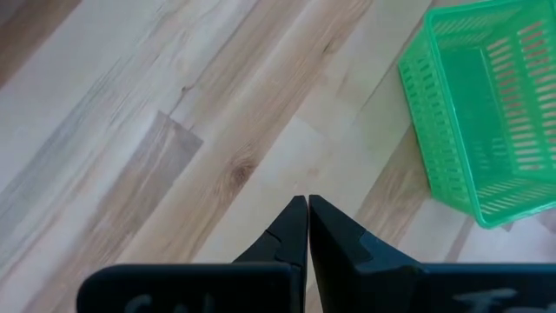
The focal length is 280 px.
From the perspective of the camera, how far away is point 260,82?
0.22m

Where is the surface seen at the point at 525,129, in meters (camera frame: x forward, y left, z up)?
(0.240, -0.211, 0.026)

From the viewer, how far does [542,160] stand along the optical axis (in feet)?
0.76

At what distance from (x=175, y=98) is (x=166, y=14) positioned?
66 mm

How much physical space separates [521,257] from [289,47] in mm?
280

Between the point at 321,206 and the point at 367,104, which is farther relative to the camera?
the point at 367,104

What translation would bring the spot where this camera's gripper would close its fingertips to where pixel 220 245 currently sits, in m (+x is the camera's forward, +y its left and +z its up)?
(0.100, 0.055, -0.045)

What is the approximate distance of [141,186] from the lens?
0.20 meters

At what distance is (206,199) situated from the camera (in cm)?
21.0

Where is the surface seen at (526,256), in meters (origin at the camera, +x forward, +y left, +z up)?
(0.255, -0.226, -0.088)

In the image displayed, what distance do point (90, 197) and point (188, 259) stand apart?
82 millimetres

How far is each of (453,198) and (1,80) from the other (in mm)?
332

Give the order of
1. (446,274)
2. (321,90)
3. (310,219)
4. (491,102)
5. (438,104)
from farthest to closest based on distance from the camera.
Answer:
(491,102) → (321,90) → (438,104) → (310,219) → (446,274)

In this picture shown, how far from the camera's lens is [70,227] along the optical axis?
0.634 feet

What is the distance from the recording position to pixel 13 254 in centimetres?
18.6

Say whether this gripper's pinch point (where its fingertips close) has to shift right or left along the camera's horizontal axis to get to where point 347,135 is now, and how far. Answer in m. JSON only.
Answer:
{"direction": "right", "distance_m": 0.045}

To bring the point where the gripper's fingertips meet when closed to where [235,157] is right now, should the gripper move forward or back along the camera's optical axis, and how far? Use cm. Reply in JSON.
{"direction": "forward", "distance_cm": 10.6}

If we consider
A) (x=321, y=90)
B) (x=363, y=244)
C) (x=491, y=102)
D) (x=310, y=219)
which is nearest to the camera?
(x=363, y=244)

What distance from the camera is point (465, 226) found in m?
0.25

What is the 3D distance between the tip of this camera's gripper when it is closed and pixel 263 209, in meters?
0.11

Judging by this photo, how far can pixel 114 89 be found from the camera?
20.3cm

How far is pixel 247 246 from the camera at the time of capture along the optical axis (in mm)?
213

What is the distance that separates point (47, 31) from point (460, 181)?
31.0 centimetres

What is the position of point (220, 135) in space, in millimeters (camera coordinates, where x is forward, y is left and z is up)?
(214, 46, 18)

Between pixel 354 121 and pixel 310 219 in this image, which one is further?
pixel 354 121

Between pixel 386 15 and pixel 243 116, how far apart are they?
15.5cm

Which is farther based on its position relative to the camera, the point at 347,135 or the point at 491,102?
the point at 491,102
